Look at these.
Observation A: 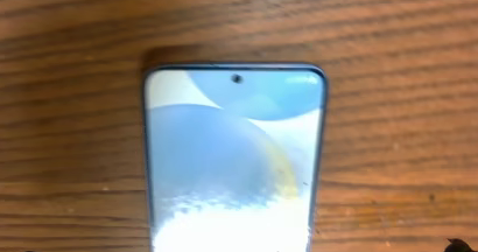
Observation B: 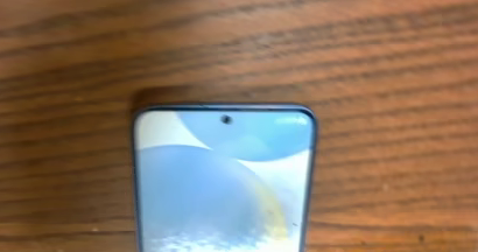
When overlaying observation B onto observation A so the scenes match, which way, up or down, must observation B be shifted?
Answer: Up
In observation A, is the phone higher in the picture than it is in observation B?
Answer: Yes
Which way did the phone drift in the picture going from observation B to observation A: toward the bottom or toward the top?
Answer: Toward the top
